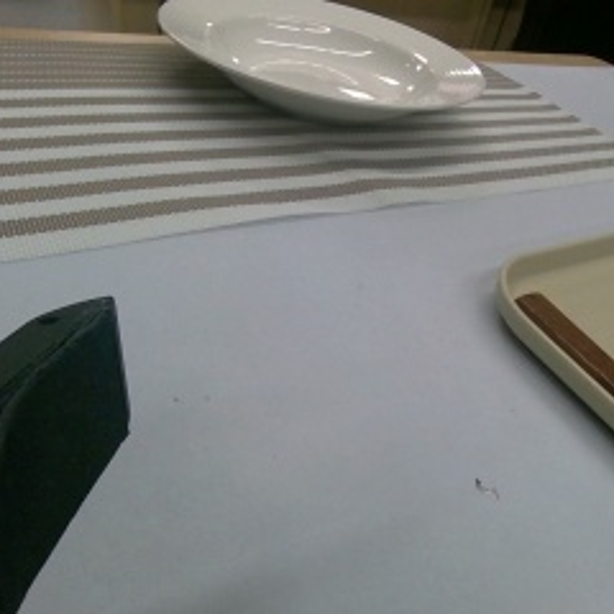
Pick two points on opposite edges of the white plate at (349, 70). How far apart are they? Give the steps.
Real size ≈ 19.3 cm
Edge pixels: (159, 24), (476, 95)
Size in pixels = √((476 − 159)² + (95 − 24)²) = 325 px
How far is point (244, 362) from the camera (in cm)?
18.3
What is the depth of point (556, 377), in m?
0.207
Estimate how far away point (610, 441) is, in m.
0.188
